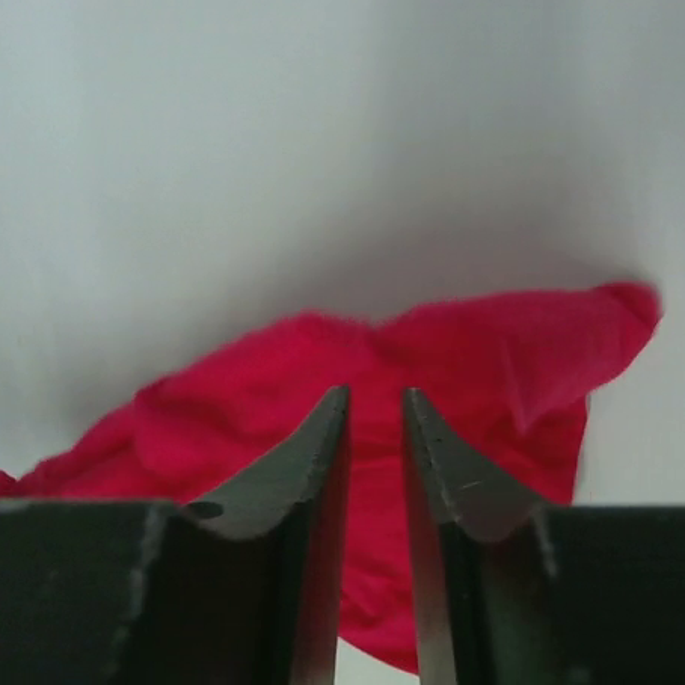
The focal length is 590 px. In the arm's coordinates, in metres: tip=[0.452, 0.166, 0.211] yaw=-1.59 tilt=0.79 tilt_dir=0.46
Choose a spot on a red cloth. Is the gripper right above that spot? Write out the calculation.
Red cloth: at (509, 364)
Going straight down, the gripper lands at: (520, 298)
Error right in the picture ~ 0.000 m
Error up in the picture ~ -0.030 m
Picture right, in the arm's axes = (cos(yaw), sin(yaw)) = (cos(-1.59), sin(-1.59)) = (-0.019, -1.000)
Picture up, in the arm's axes = (-sin(yaw), cos(yaw)) = (1.000, -0.019)
Move = error right * picture right + error up * picture up = 0.000 * (-0.019, -1.000) + (-0.030) * (1.000, -0.019) = (-0.030, 0.001) m
Target = tip + move = (0.452, 0.166) + (-0.030, 0.001) = (0.422, 0.167) m
Length of the move = sqrt((-0.030)**2 + 0.001**2) = 0.030 m
Lined up (within 0.02 m)? 0.030 >= 0.02, so no
